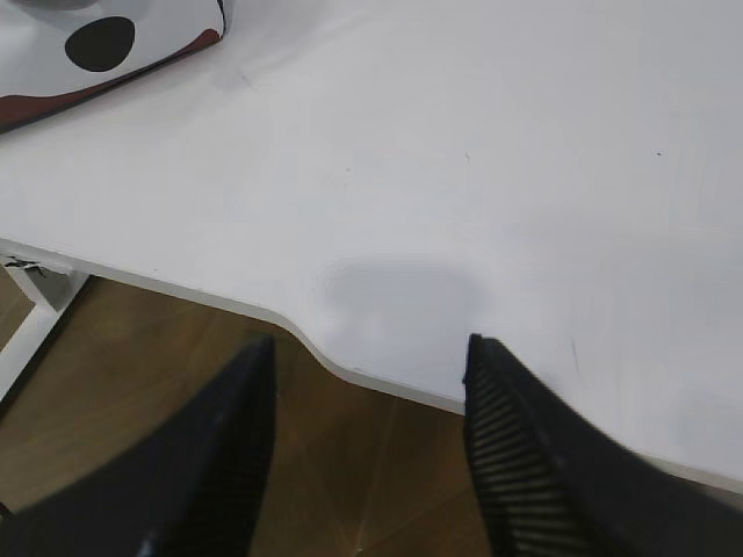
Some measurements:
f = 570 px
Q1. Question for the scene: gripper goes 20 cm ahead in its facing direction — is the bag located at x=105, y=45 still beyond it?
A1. Yes

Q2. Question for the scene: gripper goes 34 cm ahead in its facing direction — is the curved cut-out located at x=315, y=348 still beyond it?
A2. No

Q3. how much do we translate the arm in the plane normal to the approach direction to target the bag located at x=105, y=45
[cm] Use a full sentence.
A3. Depth aside, aligning with the bag located at x=105, y=45 needs a move of 19.0 cm left and 3.9 cm up.

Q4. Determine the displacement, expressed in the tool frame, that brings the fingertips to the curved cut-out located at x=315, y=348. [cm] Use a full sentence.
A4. In the end effector's own frame, reaching the curved cut-out located at x=315, y=348 takes a move of 2.9 cm left, 11.9 cm down and 19.1 cm forward.

